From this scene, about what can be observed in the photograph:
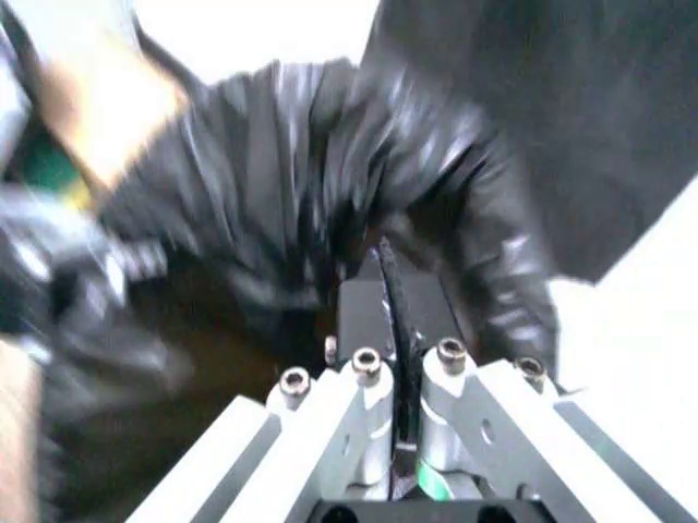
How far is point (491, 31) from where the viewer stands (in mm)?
282

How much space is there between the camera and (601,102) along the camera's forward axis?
26.5 cm

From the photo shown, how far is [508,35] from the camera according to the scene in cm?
27.6

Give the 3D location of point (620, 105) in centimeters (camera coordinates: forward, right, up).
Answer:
(26.0, 20.7, 8.9)

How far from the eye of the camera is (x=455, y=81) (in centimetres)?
32.0

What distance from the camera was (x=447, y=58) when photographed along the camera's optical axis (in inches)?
12.41

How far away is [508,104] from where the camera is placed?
29.8 cm

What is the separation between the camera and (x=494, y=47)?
28.6cm

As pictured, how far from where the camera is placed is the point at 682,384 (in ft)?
0.970

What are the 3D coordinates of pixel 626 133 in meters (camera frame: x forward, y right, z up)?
(0.268, 0.219, 0.076)

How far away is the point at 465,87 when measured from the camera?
12.43 inches

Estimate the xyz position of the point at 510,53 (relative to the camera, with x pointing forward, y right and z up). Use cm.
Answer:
(28.1, 13.4, 12.7)
